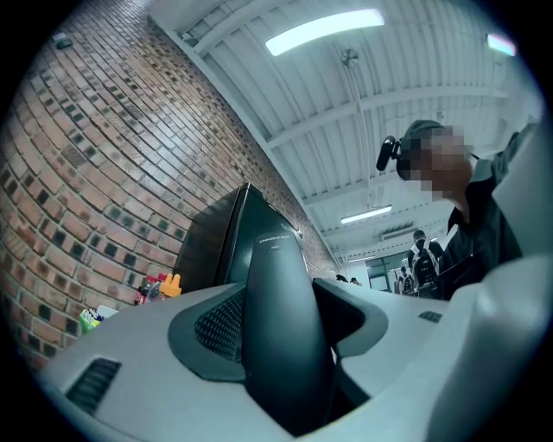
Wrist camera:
By my estimate, the spot at 263,203 is 1.4 feet from the camera.
The spot at 285,178 sits 6.3 feet from the camera.
Along the camera's viewing axis, the spot at 326,161 is 6.6 feet out.
The camera is separated from the spot at 295,119 by 4.9 feet.
The distance between the lens and the spot at 258,219 is 1.3 feet.
The spot at 342,140 lies at roughly 5.5 feet from the camera.
The distance from the camera to the spot at 171,153 comes out to 1.6 feet.
Going straight from the spot at 285,178 to the spot at 263,203 covers 5.2 feet.
